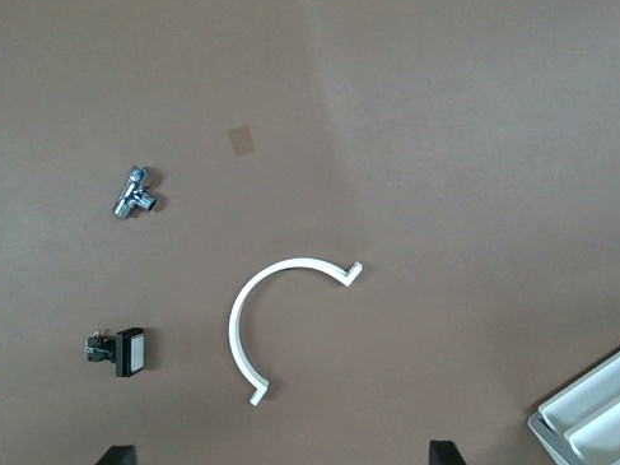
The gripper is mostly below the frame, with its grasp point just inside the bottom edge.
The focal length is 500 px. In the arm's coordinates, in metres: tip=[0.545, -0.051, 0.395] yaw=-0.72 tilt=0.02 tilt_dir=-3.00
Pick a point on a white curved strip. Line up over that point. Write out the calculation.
White curved strip: at (308, 264)
Going straight down, the gripper lands at: (313, 284)
Offset right in the picture ≈ -0.005 m
Offset up in the picture ≈ 0.024 m
Picture right, in the arm's axes = (cos(yaw), sin(yaw)) = (cos(-0.72), sin(-0.72)) = (0.752, -0.659)
Picture up, in the arm's axes = (-sin(yaw), cos(yaw)) = (0.659, 0.752)
Move = offset right × picture right + offset up × picture up = -0.005 × (0.752, -0.659) + 0.024 × (0.659, 0.752) = (0.012, 0.021) m
Target = tip + move = (0.545, -0.051) + (0.012, 0.021) = (0.557, -0.030) m
Length of the move = √(0.012² + 0.021²) = 0.024 m
Lined up to begin with (within 0.02 m)? 0.024 ≥ 0.02, so no
